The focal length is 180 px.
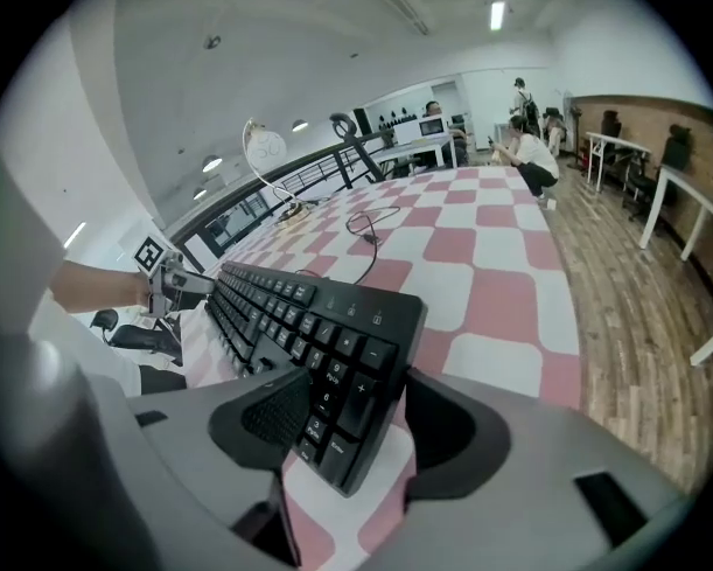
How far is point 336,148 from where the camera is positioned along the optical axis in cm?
156.3

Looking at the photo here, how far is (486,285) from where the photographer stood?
166mm

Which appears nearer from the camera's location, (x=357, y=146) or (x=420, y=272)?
(x=420, y=272)

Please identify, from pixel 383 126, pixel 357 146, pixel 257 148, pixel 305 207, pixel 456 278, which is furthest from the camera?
pixel 383 126

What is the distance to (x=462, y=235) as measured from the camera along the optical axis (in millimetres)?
238

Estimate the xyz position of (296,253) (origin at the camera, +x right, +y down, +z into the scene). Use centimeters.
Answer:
(-14.2, -7.5, 40.6)

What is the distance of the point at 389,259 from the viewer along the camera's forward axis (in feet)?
0.85

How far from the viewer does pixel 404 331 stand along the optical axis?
0.291 ft

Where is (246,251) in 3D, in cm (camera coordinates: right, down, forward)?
(-45.9, -14.1, 66.3)

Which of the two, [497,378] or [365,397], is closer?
[365,397]

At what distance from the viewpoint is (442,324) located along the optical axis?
6.17 inches

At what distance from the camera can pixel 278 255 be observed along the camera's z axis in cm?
45.6

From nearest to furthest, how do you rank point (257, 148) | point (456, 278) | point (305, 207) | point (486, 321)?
point (486, 321) → point (456, 278) → point (257, 148) → point (305, 207)

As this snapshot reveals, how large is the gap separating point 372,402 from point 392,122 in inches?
371.76

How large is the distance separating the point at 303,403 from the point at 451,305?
15.6cm

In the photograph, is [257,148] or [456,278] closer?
[456,278]

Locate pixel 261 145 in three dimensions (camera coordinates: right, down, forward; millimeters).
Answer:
(-308, -459, 444)

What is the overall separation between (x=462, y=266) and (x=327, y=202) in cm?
66.2

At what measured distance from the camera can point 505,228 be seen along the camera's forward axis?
212mm

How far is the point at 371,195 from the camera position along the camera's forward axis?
1.770ft

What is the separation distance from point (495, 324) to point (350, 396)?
14.0 centimetres

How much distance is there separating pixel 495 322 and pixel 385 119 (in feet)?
31.38

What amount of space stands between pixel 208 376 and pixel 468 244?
446mm
